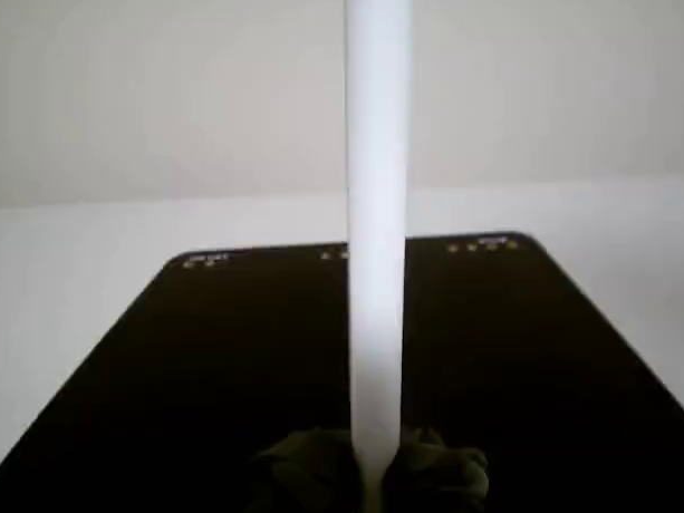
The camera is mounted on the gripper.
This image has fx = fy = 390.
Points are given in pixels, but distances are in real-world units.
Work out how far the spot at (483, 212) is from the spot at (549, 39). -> 6.4 inches.
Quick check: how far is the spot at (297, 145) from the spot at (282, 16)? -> 4.2 inches.
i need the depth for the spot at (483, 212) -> 13.9 inches.
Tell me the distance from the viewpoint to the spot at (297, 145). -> 15.5 inches.
